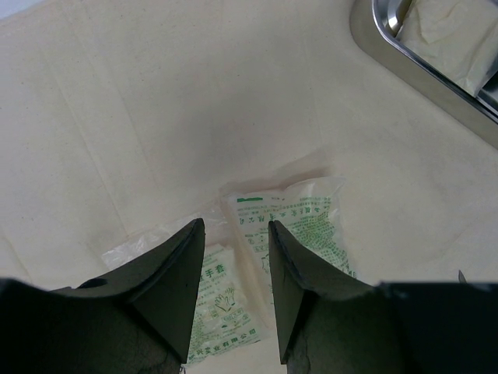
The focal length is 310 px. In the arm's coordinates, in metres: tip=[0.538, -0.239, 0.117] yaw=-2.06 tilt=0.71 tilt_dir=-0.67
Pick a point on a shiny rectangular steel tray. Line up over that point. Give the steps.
Shiny rectangular steel tray: pixel (376, 21)
Spot straight below the gripper: (225, 191)
Gap right in the image ~ 0.105 m
Gap up in the image ~ 0.120 m
Image right, in the arm's axes = (cos(yaw), sin(yaw)) = (cos(-2.06), sin(-2.06)) = (-0.470, -0.883)
Image up, in the arm's axes = (-sin(yaw), cos(yaw)) = (0.883, -0.470)
Move = gap right * image right + gap up * image up = 0.105 * (-0.470, -0.883) + 0.120 * (0.883, -0.470) = (0.057, -0.149) m
Target = tip + move = (0.538, -0.239) + (0.057, -0.149) = (0.595, -0.388) m
Length of the move = sqrt(0.057**2 + (-0.149)**2) = 0.160 m
Lined up before moving (within 0.02 m)? 0.160 >= 0.02, so no
